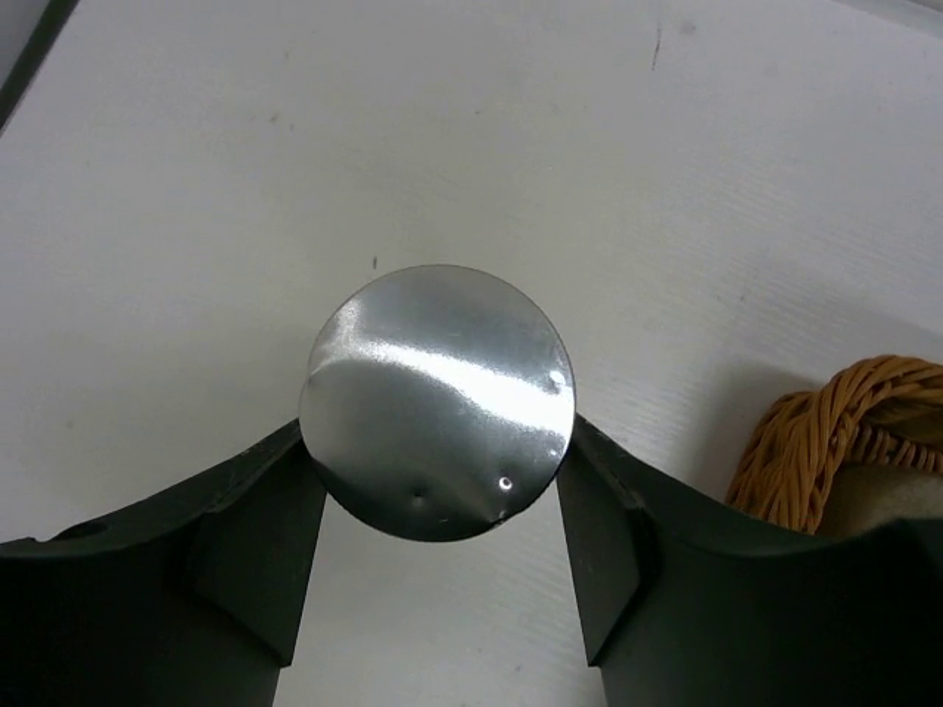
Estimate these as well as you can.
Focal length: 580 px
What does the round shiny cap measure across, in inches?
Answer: 2.2 in
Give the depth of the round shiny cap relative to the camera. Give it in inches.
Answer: 4.6 in
